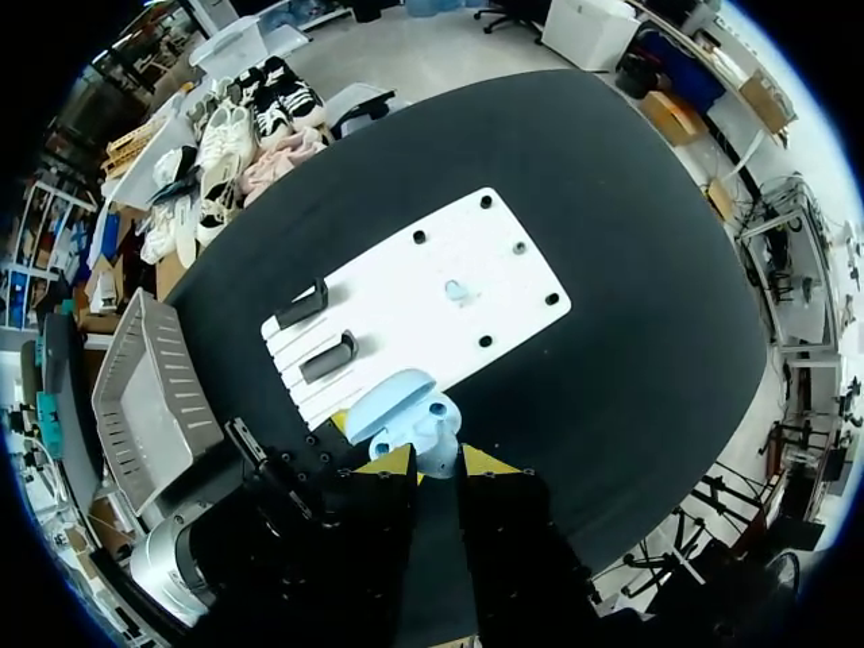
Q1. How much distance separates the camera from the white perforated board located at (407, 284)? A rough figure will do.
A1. 0.27 m

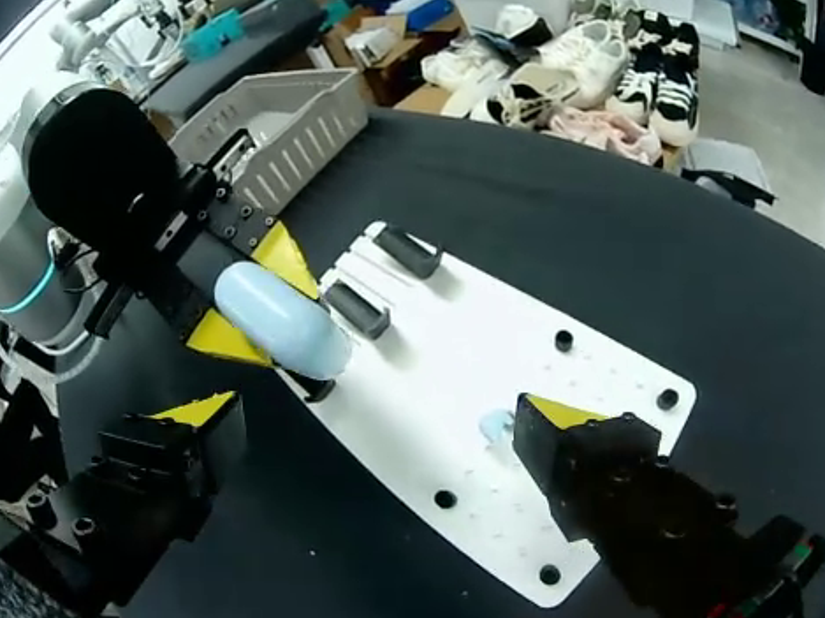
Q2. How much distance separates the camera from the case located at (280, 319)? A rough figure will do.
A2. 0.12 m

